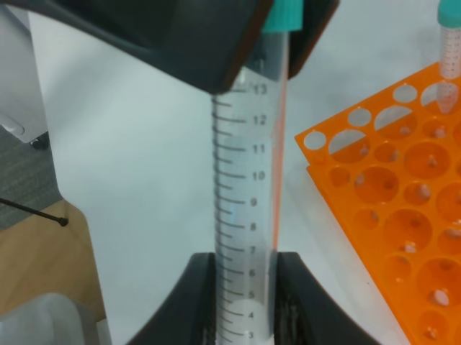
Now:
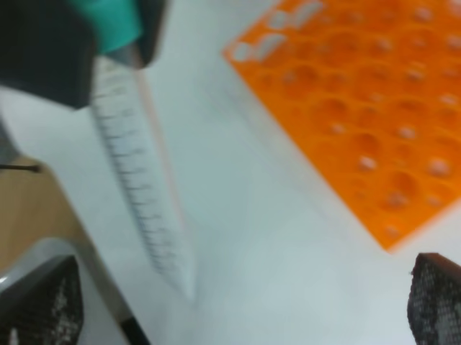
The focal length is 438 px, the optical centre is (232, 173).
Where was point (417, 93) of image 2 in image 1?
out of view
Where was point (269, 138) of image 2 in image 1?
[327, 238]
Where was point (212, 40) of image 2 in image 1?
[284, 125]
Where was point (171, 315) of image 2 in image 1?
out of view
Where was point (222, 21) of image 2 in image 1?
[299, 110]
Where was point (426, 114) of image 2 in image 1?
out of view
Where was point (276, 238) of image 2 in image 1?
out of view
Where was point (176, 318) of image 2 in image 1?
out of view
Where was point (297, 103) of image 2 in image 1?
[371, 204]
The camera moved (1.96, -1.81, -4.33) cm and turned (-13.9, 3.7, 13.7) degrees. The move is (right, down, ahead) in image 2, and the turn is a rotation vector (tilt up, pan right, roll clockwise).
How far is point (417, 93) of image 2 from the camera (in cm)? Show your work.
In image 1: out of view, so can't triangulate
Depth by eye ≈ 31.5 cm
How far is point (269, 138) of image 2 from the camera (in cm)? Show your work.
In image 1: (327, 238)
Lens distortion: small
Without the rotation = (327, 238) rotated by (13.9, -3.7, -13.7) degrees = (298, 111)
Shift in x = 298 − 269 = 29 px
Pixels from centre = 298 − 232 = 66 px
Depth = (focal length × move right − pixels from centre × move ahead) ÷ shift = (438 × 1.96 − 66 × (-4.33)) ÷ 29 = (858.48 − (-285.78)) ÷ 29 = 1144.26 ÷ 29 = 39.5 cm
